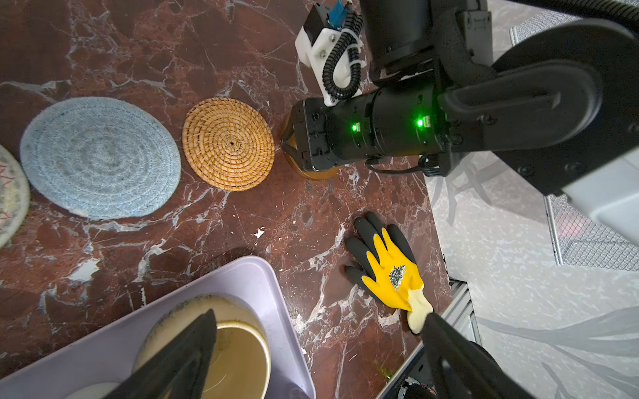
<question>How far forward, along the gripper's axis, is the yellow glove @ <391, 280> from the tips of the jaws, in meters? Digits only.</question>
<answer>0.223</answer>
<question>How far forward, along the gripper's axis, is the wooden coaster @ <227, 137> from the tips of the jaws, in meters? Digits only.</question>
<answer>0.211</answer>
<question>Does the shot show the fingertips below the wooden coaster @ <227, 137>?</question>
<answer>yes</answer>
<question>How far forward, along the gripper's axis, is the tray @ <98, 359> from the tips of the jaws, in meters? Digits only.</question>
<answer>0.055</answer>
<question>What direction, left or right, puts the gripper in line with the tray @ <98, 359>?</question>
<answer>left</answer>
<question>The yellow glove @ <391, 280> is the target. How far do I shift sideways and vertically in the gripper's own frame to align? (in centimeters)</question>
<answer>right by 12.8, down by 20.2</answer>
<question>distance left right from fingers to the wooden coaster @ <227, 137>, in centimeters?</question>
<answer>left by 10.6</answer>
